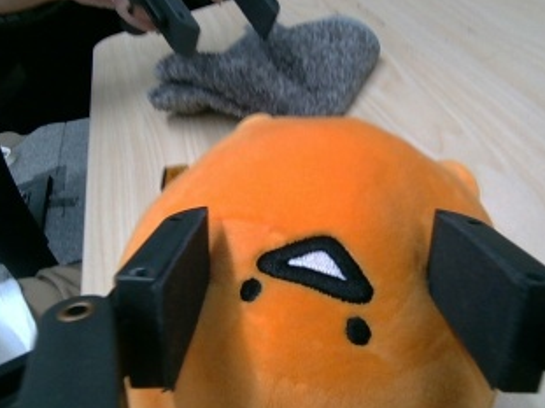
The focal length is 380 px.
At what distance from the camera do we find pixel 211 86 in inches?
10.42

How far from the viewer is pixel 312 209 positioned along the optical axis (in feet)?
0.317

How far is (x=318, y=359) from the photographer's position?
84mm

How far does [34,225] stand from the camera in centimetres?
47.7

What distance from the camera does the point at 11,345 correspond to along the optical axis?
28.8 centimetres

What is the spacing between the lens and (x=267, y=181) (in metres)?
0.104

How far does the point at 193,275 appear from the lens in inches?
3.25

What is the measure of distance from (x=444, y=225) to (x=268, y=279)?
0.143ft

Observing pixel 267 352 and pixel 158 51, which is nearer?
pixel 267 352

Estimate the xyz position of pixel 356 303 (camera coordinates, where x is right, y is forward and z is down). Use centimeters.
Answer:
(2.0, 8.9, 2.4)

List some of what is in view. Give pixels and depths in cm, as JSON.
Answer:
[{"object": "orange plush toy", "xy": [323, 260], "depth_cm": 9.2}]

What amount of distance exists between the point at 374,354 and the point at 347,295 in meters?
0.014

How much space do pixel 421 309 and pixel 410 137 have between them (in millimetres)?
190

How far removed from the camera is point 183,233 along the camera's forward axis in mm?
82

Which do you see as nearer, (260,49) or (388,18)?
(260,49)

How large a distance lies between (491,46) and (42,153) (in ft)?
5.429

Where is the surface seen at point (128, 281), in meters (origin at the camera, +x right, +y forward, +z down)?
(-0.024, 0.064, 0.013)
